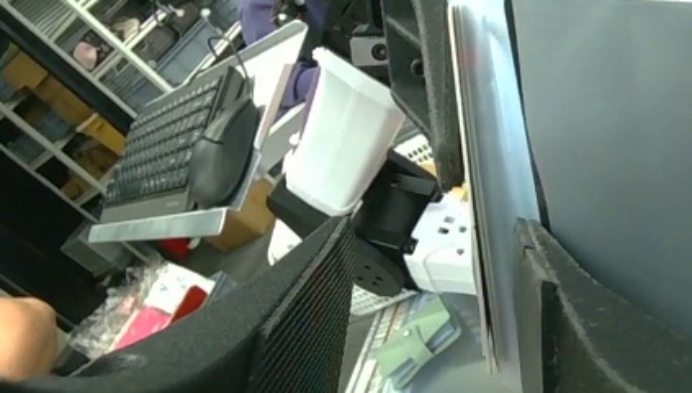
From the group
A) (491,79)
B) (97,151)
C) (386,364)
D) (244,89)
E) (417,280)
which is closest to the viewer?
(491,79)

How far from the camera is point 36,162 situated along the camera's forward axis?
4730 mm

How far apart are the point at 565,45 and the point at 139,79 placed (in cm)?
453.4

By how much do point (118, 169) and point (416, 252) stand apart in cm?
50.1

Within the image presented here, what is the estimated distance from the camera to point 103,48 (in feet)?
14.20

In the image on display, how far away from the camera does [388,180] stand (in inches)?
21.67

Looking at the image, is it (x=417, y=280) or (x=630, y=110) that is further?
(x=417, y=280)

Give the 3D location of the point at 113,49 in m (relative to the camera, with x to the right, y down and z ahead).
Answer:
(-1.335, -0.866, 4.328)

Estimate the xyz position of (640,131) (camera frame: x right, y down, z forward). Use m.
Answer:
(0.044, -0.010, 0.100)

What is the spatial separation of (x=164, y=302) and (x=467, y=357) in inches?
123.75

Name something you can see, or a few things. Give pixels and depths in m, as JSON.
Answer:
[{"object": "grey card", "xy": [642, 164], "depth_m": 0.101}]

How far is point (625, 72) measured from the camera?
0.10 meters

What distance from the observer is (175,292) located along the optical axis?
3797 millimetres

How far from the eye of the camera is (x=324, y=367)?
11.6cm

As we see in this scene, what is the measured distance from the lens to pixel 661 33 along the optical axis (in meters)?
0.09

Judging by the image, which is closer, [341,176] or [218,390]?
[218,390]

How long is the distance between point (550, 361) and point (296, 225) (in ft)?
1.50

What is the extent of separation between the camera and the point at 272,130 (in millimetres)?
619
